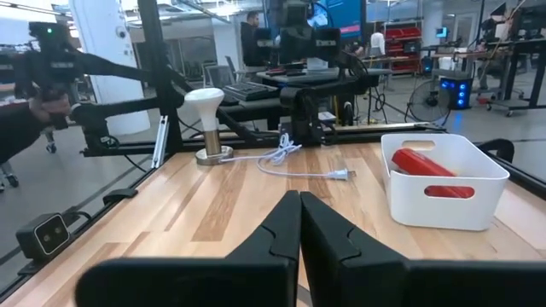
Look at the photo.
In this picture, how far from the camera is the spot at x=124, y=223? Give it in cm. From the lens, the spot at x=124, y=223 is about 46 cm away.
The spot at x=482, y=129 is how far from the camera? Give it in cm. The spot at x=482, y=129 sits 358 cm from the camera.
Which object lies further away from the lens, the spot at x=278, y=246 or the spot at x=396, y=84? In terms of distance to the camera, between the spot at x=278, y=246 and the spot at x=396, y=84 the larger belongs to the spot at x=396, y=84.
Judging by depth only, is the spot at x=188, y=155 nearer to the viewer than the spot at x=85, y=193? Yes
How far does the spot at x=113, y=176 lie from the point of view of this shot? Give it in cm. The estimated depth of the spot at x=113, y=176 from the camera is 289 cm.
